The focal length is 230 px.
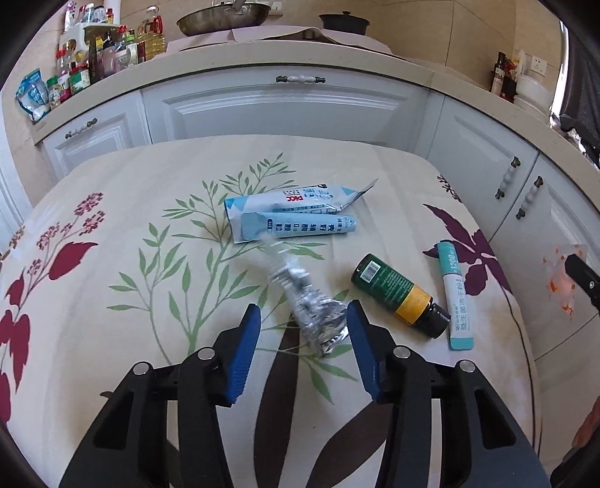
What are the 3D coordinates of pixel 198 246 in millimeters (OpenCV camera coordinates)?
(-82, -5, 167)

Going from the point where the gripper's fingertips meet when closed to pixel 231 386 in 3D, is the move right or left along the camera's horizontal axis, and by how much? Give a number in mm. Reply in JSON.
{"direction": "left", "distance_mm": 22}

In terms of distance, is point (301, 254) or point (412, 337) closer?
point (412, 337)

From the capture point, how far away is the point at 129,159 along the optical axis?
11.50 inches

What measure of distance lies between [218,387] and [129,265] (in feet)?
0.493

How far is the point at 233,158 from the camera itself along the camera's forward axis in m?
0.273

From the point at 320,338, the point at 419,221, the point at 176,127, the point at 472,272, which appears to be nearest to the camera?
the point at 320,338

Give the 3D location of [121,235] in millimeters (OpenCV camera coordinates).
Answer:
(-176, -16, 170)

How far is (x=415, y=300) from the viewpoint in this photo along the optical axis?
0.402 feet

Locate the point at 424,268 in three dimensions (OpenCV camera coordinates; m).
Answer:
(0.097, 0.013, 0.166)

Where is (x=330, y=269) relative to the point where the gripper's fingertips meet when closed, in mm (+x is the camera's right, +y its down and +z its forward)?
(19, -23, 31)

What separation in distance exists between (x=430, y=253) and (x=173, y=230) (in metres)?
0.223

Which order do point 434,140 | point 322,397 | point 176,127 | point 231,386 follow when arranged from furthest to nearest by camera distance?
1. point 434,140
2. point 176,127
3. point 322,397
4. point 231,386

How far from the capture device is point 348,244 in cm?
17.8

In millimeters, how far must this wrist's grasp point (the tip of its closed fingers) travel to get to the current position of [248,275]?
47

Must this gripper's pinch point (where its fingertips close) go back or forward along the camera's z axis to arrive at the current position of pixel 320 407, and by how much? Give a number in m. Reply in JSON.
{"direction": "back", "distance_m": 0.031}

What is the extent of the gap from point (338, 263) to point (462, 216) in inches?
7.06

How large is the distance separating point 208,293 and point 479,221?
639 mm

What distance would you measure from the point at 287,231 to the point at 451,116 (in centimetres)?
64.7

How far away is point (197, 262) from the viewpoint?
15.7 cm

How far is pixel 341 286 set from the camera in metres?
0.152

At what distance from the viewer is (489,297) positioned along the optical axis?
147 mm

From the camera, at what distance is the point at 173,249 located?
0.163 meters

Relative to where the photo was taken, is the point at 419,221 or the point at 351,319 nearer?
the point at 351,319

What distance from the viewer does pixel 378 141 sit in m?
0.624

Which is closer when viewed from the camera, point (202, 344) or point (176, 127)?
point (202, 344)

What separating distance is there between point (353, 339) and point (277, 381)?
4.7 cm
